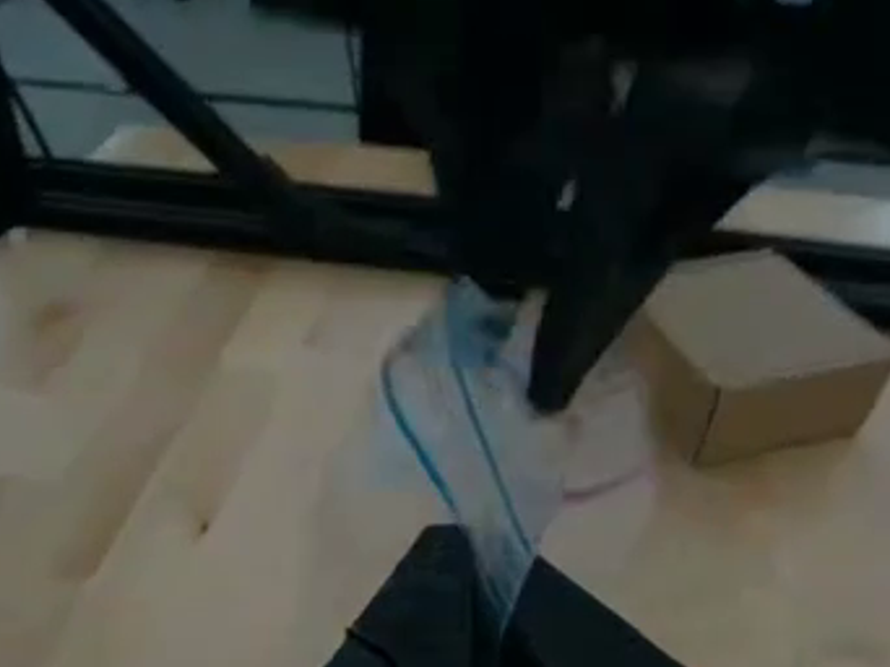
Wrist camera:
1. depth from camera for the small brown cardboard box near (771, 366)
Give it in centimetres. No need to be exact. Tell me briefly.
Measured from the camera, the small brown cardboard box near (771, 366) is 41 centimeters away.
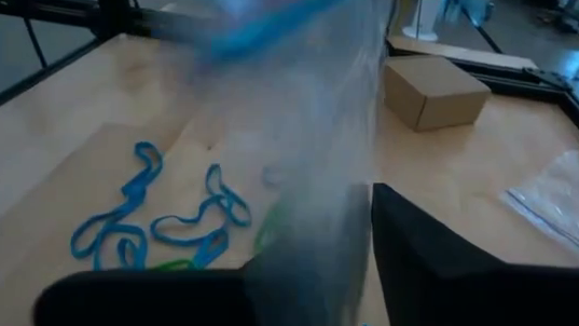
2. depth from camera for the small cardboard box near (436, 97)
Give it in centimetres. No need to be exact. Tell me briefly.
Measured from the camera, the small cardboard box near (436, 97) is 42 centimeters away.
